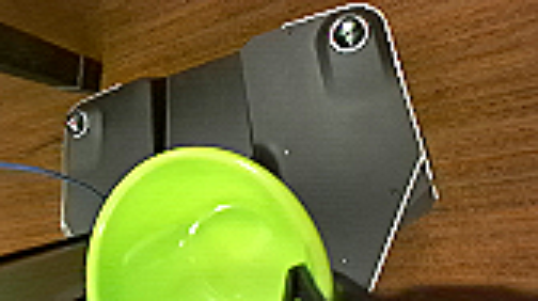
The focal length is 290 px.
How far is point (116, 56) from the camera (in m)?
0.836
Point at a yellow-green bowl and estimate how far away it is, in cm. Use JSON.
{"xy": [200, 232], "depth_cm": 16.7}
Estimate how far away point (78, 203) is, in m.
0.575
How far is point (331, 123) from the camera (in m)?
0.415
